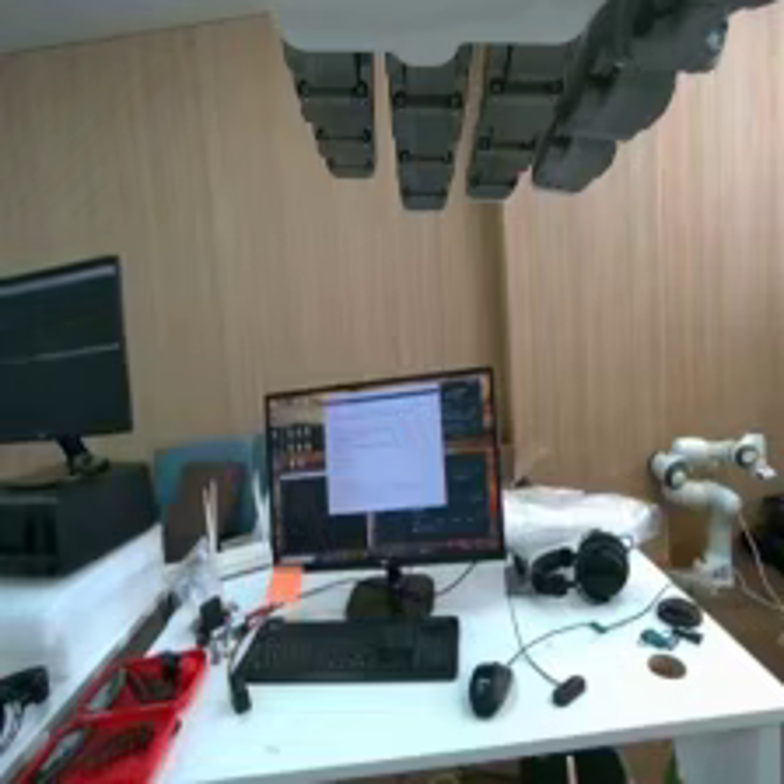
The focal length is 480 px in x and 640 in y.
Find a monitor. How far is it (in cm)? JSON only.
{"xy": [393, 474], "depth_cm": 109.3}
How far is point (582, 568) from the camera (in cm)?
102.9
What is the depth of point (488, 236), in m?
2.677
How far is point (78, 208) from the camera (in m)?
2.736
